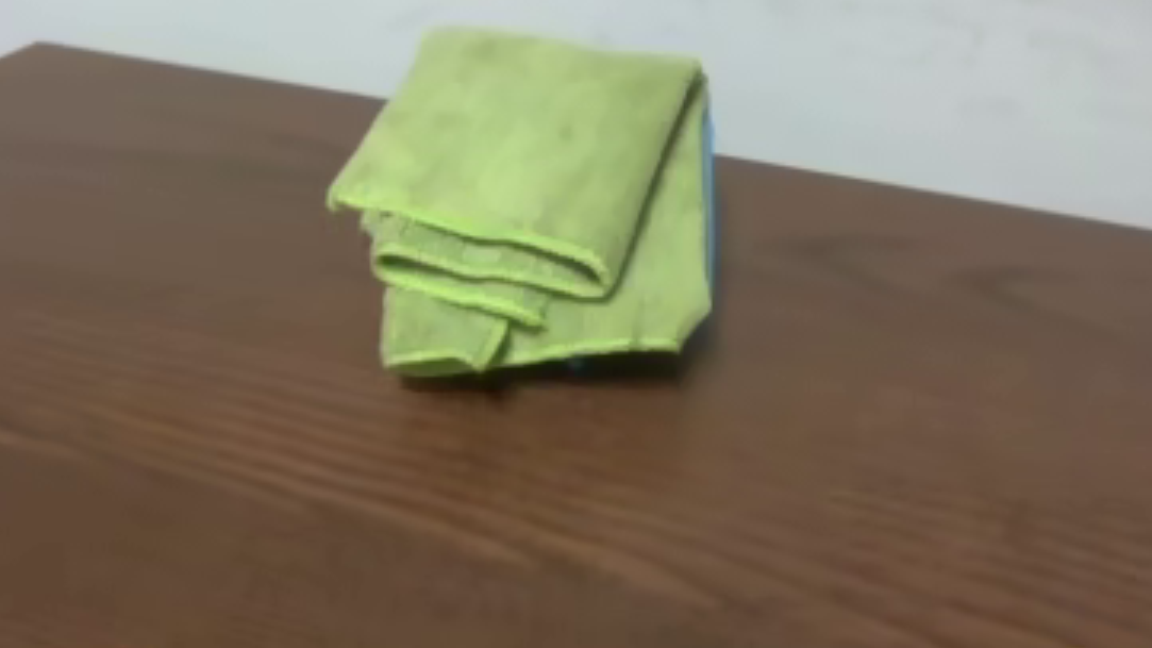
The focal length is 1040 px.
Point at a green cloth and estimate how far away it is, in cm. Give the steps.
Position in the image: (521, 177)
Opposite edges: (330, 202), (703, 197)
Apparent size = √((703 − 330)² + (202 − 197)²) = 373 px
Physical size ≈ 14.6 cm
Depth = focal length × physical size ÷ apparent size = 1040 × 14.6 ÷ 373 = 40.7 cm
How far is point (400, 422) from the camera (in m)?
0.39
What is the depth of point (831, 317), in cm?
47.8
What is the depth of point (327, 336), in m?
0.43
